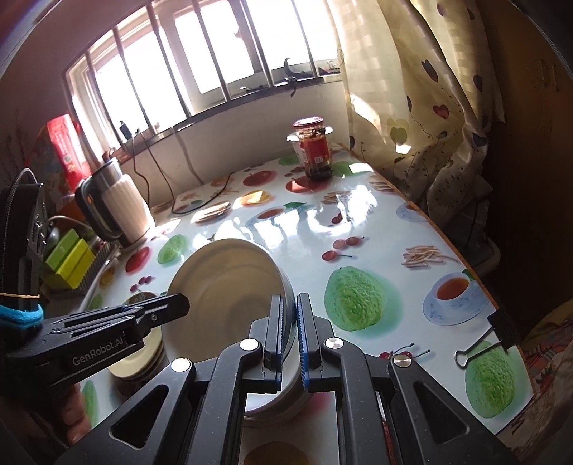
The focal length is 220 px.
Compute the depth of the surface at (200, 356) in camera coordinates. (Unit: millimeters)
Its depth is about 145 mm.
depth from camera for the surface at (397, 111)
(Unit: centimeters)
Roughly 41.1 cm from the viewpoint.
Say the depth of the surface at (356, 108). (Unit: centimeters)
Estimated at 50.0 cm.
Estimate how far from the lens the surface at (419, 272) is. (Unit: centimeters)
23.9 cm or so.
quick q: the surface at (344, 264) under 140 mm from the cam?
No.
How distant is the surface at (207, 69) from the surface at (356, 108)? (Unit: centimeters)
Just about 49.5 cm.
